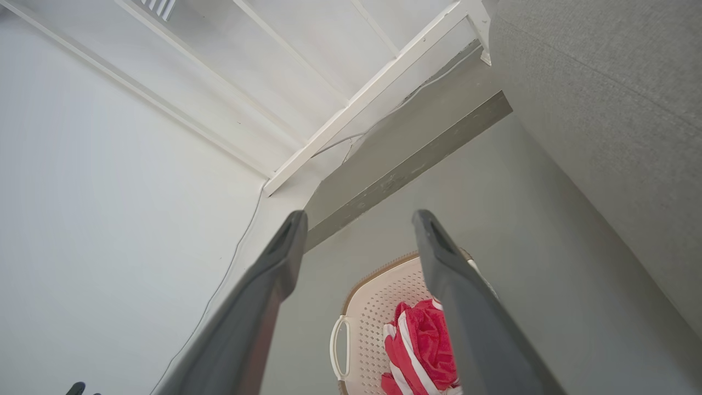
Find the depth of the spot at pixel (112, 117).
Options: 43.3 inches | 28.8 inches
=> 28.8 inches
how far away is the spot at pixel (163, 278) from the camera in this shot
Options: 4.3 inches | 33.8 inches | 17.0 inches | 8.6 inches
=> 33.8 inches
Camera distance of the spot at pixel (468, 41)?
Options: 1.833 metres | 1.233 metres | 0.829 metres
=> 0.829 metres
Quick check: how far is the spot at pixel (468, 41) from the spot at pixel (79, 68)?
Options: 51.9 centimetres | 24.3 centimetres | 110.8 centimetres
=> 110.8 centimetres
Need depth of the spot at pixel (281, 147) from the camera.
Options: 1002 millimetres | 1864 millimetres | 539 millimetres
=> 1002 millimetres
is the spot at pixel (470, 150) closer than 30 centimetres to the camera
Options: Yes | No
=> No
